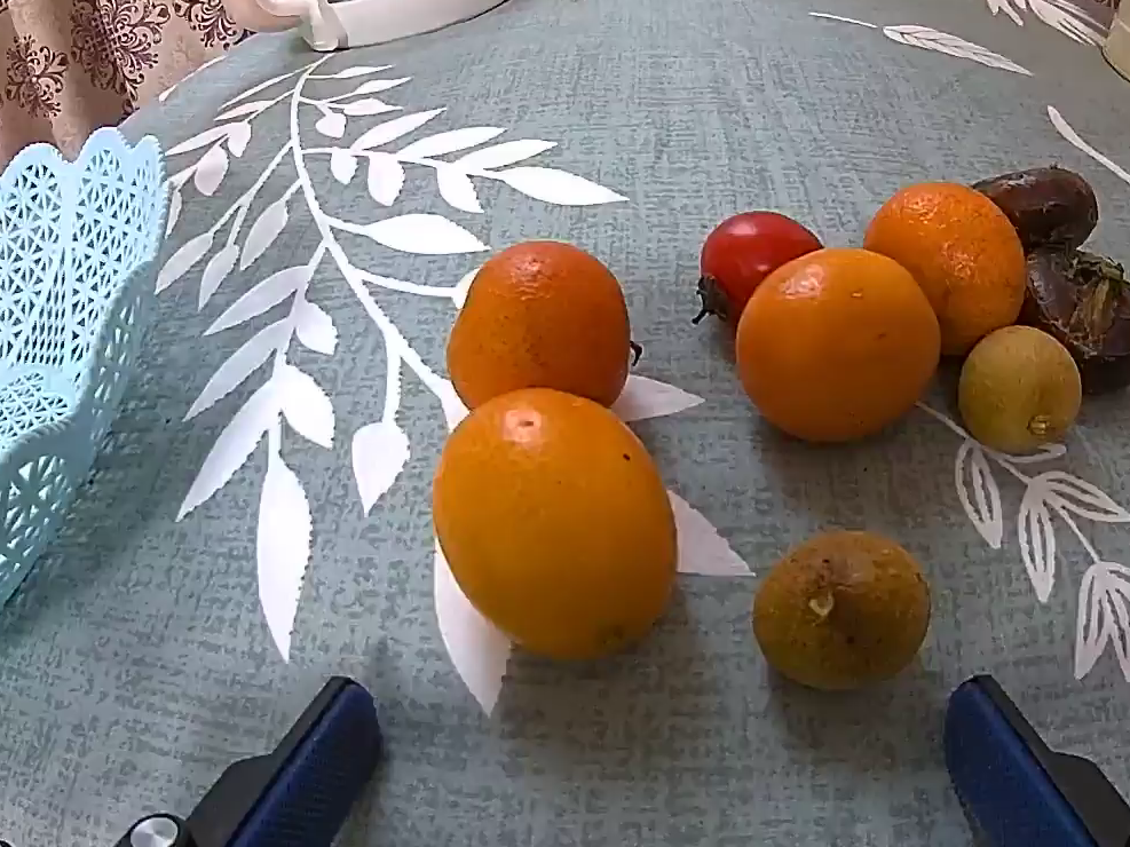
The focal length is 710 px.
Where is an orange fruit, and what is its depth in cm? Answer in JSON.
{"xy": [836, 335], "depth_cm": 12.2}
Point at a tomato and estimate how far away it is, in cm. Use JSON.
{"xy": [748, 247], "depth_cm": 14.7}
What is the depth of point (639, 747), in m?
0.108
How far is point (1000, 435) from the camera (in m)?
0.132
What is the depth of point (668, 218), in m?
0.188
